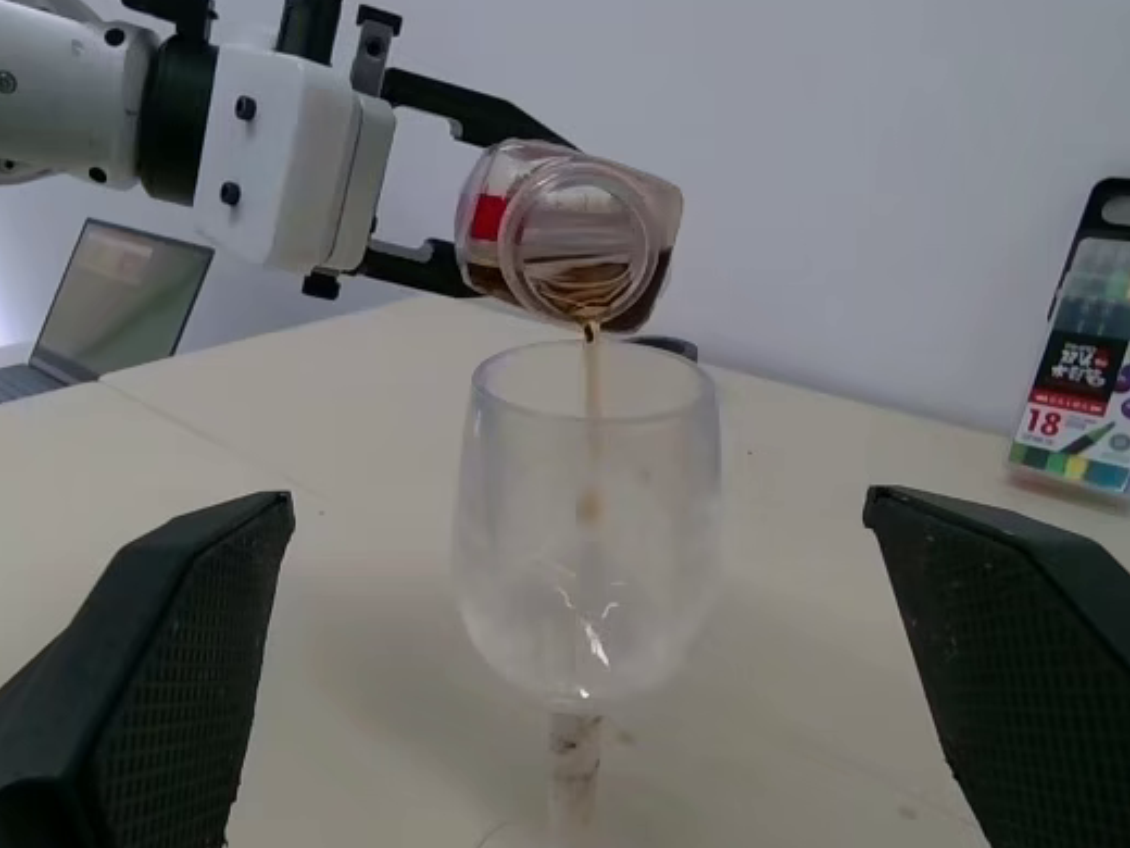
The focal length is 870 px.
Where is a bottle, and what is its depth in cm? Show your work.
Pixel: (563, 235)
Opposite edges: (460, 203), (668, 267)
Size in the image = √((668 - 460)² + (267 - 203)²) = 218 px
Real size ≈ 5.4 cm
Depth = focal length · real size / size in the image = 870 · 5.4 / 218 = 21.6 cm
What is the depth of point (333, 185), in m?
0.20
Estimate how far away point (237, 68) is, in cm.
19.5
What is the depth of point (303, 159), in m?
0.19
